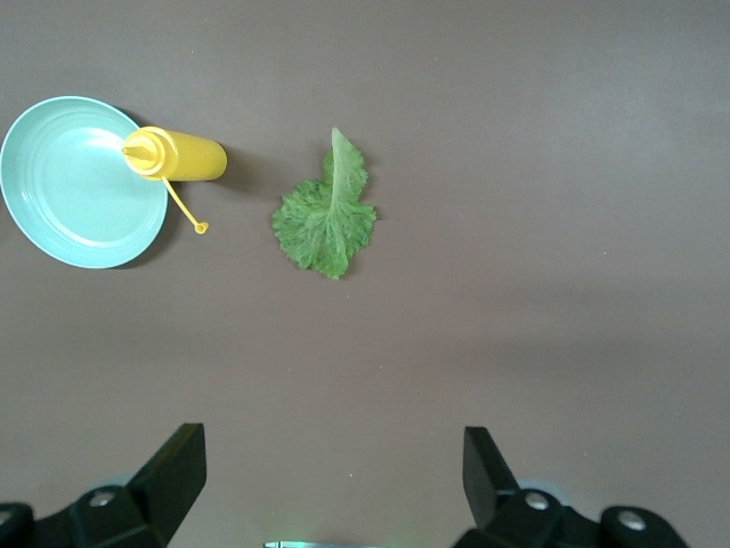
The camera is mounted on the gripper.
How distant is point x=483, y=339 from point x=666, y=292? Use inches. 9.3 inches.
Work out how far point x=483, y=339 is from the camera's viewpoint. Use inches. 22.5 inches.
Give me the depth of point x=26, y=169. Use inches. 20.7 inches.
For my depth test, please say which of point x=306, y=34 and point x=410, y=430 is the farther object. Point x=410, y=430.
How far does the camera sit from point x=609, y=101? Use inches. 19.7 inches.
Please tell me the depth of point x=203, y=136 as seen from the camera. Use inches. 20.6 inches.
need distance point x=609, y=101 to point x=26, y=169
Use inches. 27.2 inches.
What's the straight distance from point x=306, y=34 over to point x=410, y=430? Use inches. 20.2 inches.
